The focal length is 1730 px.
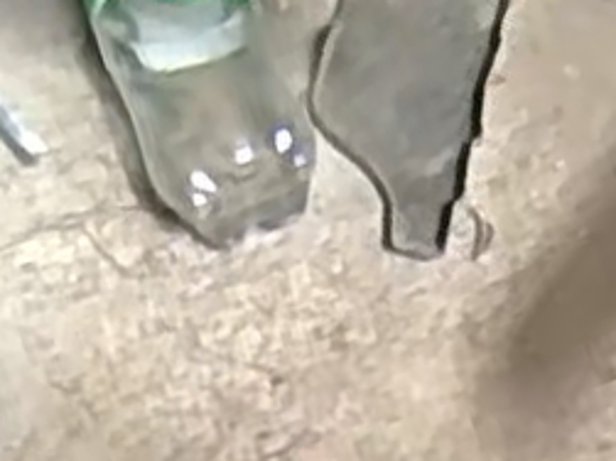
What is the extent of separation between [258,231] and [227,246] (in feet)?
0.081

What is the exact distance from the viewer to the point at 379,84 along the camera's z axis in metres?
1.093

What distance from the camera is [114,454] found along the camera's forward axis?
924 millimetres

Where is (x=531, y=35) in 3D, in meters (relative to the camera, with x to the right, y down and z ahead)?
(0.147, -0.129, 1.128)

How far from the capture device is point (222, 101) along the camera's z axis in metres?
1.035

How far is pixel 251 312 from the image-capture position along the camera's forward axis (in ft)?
3.206

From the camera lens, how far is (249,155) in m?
0.973

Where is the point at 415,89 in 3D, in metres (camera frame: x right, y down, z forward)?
(0.069, -0.090, 1.092)

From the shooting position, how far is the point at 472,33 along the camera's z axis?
44.36 inches

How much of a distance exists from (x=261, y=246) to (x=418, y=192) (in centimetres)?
10.6

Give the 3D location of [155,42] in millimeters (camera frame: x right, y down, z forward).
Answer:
(-93, -115, 1065)

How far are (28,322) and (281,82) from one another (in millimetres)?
215

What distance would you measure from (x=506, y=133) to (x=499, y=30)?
8.7 cm

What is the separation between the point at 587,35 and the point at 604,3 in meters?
0.036

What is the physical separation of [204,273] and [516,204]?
0.193 meters

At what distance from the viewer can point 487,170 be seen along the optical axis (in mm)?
1059

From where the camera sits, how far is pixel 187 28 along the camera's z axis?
107.4cm

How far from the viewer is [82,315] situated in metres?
0.983
